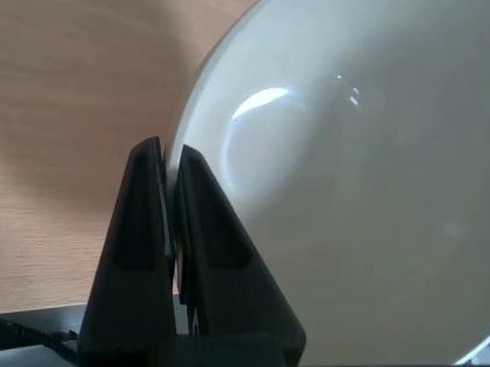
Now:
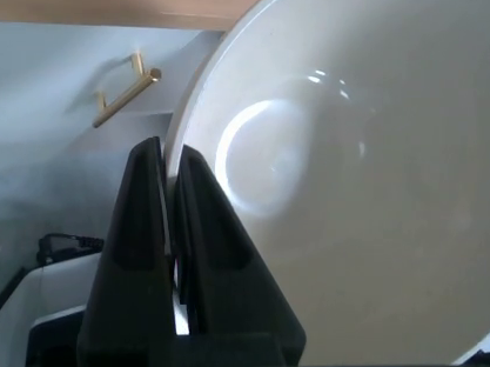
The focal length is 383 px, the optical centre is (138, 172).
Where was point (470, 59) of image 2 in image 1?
out of view
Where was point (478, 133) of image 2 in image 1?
out of view
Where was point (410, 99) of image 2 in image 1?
out of view
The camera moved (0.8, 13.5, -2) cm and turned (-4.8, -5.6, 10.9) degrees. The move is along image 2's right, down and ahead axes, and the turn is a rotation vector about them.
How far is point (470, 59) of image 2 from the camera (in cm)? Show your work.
In image 1: out of view, so can't triangulate
Depth by eye ≈ 15.0 cm
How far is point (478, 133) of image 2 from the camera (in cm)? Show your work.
In image 1: out of view, so can't triangulate
Depth by eye ≈ 15.9 cm
